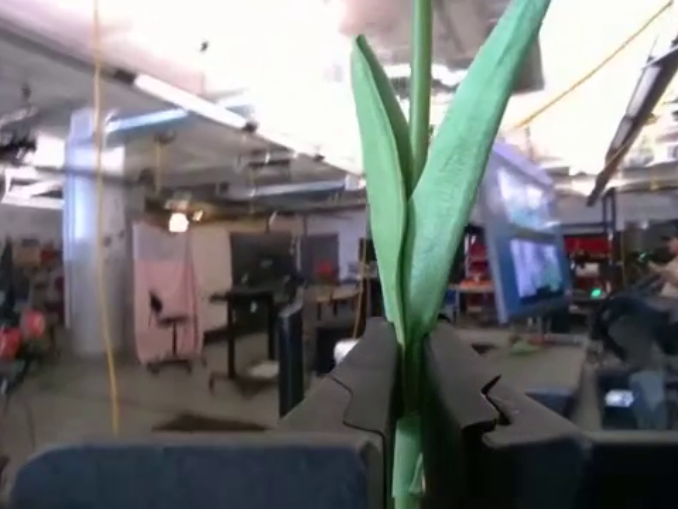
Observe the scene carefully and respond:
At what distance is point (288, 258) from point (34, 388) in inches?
96.36

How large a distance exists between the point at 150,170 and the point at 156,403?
8.048ft

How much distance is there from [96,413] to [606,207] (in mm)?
4978

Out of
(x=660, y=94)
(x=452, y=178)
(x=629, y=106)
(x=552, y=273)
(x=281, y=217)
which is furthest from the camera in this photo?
(x=281, y=217)

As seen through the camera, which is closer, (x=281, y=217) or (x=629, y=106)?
(x=629, y=106)

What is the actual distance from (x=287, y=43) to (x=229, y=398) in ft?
9.553

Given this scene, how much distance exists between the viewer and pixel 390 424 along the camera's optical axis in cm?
6.4

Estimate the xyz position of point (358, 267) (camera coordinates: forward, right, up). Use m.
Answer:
(5.180, 0.220, -0.152)

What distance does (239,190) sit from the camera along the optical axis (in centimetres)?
515.9

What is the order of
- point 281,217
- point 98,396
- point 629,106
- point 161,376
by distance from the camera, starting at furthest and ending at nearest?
point 281,217, point 161,376, point 98,396, point 629,106

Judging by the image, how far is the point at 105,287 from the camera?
468.2cm

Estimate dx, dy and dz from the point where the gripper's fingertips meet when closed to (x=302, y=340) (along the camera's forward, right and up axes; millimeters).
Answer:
(2339, -204, -435)

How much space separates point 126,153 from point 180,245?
1.108 metres

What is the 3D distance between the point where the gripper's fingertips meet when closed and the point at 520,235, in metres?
1.035

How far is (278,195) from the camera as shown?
17.119 feet

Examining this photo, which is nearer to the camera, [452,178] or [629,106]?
[452,178]

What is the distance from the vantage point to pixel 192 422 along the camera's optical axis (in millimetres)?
3405

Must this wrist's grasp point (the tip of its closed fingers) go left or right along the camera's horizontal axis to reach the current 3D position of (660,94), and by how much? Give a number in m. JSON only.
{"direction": "right", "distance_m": 2.112}

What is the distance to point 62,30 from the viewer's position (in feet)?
10.000

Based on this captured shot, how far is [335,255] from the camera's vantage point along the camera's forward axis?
5.191 meters

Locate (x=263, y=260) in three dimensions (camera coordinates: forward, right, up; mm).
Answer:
(4257, -692, -59)

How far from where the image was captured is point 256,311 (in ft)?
14.592

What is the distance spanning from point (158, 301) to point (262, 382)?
1.428m

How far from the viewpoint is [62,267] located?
15.038 ft

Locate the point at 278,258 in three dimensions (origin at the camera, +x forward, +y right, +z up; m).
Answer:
(4.265, -0.550, -0.033)

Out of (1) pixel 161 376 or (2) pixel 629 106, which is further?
(1) pixel 161 376

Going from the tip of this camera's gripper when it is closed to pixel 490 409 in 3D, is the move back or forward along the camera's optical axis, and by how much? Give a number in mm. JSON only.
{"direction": "back", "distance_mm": 46}
